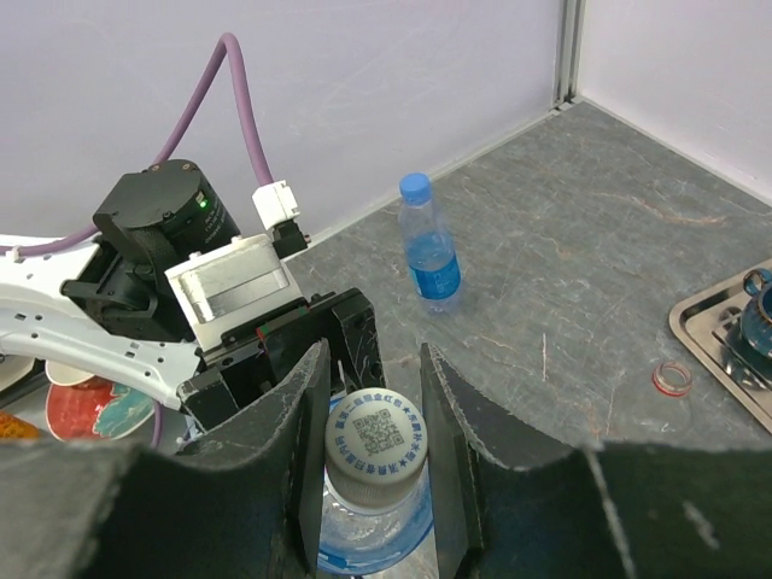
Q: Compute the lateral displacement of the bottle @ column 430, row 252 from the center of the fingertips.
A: 5.9 cm to the right
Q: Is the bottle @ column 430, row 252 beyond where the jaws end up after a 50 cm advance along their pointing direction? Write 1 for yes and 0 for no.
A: 0
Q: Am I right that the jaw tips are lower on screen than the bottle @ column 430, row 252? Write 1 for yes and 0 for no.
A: 1
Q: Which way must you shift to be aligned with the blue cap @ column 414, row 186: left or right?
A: right
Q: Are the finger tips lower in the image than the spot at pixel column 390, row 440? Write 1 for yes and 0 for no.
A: 0
